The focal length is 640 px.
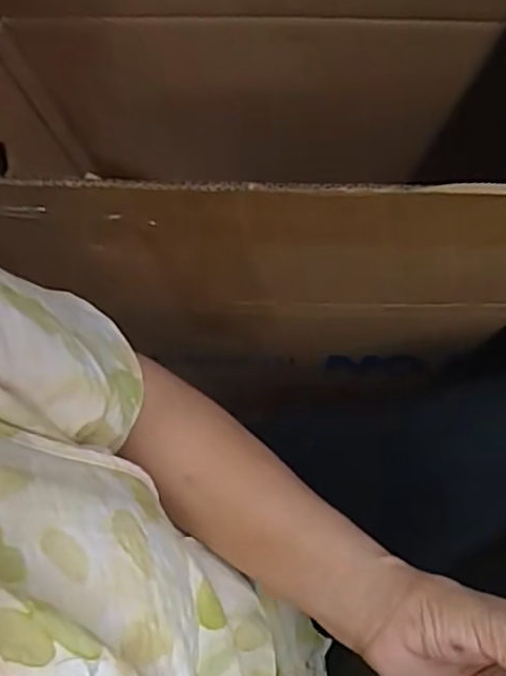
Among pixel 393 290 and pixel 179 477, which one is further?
pixel 393 290

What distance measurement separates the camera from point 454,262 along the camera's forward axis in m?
0.480

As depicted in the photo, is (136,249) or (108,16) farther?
(108,16)

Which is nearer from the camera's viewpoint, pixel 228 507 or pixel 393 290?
pixel 228 507

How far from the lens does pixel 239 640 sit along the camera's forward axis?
0.340 metres

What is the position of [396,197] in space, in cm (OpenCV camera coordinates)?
(9.6, -8.8, 42.1)

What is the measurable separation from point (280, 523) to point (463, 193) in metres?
0.238

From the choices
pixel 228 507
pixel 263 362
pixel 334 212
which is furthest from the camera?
pixel 263 362

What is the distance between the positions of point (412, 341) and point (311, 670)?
32.4cm

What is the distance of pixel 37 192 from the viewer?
1.571 ft

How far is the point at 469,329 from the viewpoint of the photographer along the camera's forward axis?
0.575m

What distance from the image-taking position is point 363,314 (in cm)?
57.1

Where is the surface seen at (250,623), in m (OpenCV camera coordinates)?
(0.000, 0.165, 0.350)

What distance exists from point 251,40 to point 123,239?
1.221 ft

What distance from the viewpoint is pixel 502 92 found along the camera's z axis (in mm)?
778

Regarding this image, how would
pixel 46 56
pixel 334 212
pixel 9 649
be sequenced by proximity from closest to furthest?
pixel 9 649
pixel 334 212
pixel 46 56

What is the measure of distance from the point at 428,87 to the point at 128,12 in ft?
1.109

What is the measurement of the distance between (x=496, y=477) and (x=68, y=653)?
0.365 metres

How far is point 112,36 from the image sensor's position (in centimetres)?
82.2

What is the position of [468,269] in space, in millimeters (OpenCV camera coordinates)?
(170, -52, 487)

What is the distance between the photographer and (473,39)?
2.355 feet

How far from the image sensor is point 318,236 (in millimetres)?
469

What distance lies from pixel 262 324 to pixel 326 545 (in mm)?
308
